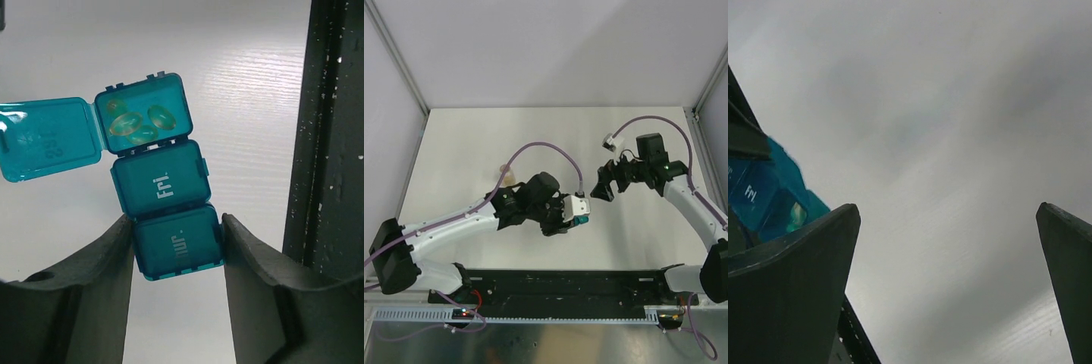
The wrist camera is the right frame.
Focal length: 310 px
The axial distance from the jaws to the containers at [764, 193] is 29 millimeters.
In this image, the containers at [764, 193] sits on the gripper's left.
